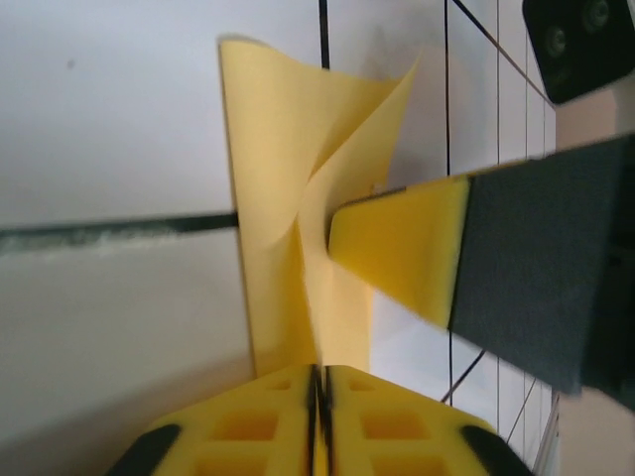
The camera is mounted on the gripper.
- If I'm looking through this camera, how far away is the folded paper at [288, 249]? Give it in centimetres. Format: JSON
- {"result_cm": 10.2}
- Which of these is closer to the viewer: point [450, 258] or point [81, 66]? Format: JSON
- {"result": "point [81, 66]"}
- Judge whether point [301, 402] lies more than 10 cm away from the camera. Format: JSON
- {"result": false}
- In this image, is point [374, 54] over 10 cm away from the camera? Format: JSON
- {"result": true}
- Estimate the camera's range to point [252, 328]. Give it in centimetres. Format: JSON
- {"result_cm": 9.3}
